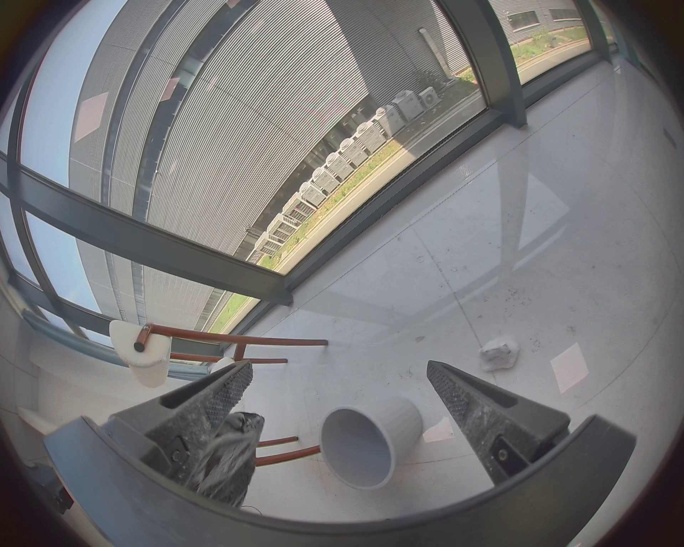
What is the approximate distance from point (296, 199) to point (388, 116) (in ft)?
1.626

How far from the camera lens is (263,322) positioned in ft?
4.158

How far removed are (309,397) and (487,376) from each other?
2.466 feet

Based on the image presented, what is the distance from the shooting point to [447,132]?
59.3 centimetres

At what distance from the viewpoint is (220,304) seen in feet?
3.772

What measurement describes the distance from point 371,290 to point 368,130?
61.5 cm

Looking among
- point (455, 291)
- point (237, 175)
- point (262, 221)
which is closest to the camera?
point (455, 291)

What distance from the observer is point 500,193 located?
475mm

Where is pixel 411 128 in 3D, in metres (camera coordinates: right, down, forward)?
(0.275, -0.566, 0.578)

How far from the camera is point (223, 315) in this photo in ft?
4.156

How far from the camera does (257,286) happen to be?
37.48 inches

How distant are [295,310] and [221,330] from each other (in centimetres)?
94.4

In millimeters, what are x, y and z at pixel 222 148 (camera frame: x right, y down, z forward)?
(-417, -441, 505)

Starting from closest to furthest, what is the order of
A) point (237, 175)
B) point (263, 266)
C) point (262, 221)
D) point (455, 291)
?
point (455, 291), point (237, 175), point (262, 221), point (263, 266)

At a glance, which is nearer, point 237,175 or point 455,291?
point 455,291

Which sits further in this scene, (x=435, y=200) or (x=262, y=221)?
(x=262, y=221)

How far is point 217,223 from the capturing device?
73.6 cm

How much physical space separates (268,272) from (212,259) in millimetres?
329

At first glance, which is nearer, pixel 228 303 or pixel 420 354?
pixel 420 354

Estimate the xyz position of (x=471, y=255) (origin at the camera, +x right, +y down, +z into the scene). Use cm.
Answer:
(41.3, -6.0, 51.0)

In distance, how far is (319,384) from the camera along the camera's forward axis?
2.517 feet

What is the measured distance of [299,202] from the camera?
2.509ft

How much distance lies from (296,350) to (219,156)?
0.951 meters
